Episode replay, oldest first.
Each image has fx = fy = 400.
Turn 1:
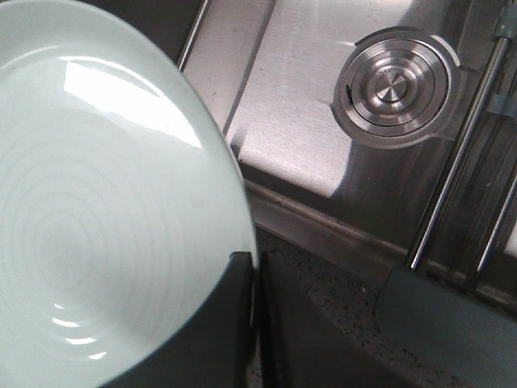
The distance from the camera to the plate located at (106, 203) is 15.1 centimetres.
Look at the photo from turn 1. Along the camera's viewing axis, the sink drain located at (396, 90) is 42.1 centimetres out.
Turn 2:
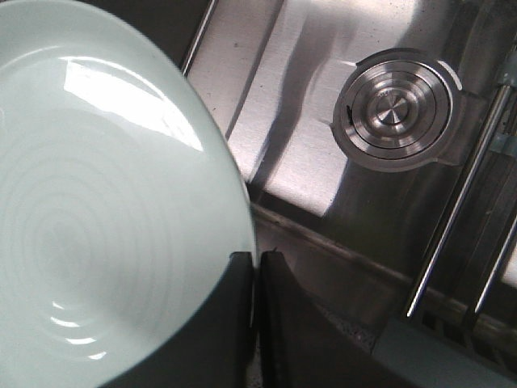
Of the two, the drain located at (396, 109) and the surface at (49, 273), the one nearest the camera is the surface at (49, 273).
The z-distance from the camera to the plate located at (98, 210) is 15.3 centimetres.
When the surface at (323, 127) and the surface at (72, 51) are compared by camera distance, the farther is the surface at (323, 127).
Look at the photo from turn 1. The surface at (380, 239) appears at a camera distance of 41.0 centimetres.
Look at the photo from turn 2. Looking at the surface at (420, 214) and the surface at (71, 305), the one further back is the surface at (420, 214).
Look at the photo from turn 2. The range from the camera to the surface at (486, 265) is 37.2 centimetres.
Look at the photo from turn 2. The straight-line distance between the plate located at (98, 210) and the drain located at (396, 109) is 34.3 centimetres.
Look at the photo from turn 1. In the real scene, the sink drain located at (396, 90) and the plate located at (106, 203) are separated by 35.2 centimetres, point to point.
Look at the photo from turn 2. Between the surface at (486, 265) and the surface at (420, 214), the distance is 7.2 centimetres.
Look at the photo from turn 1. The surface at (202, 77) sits 51.2 centimetres from the camera.
